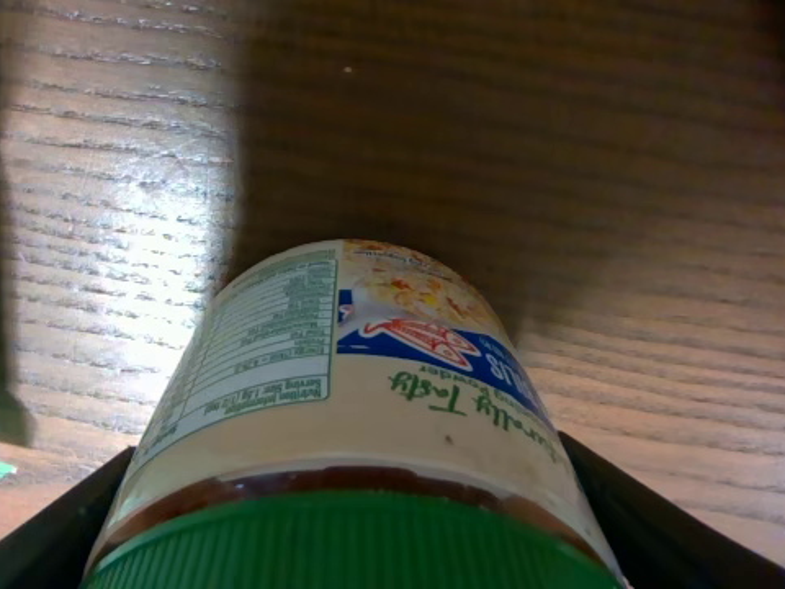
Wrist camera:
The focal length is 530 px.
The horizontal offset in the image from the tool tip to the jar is 0.2 cm right.
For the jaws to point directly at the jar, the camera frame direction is up.
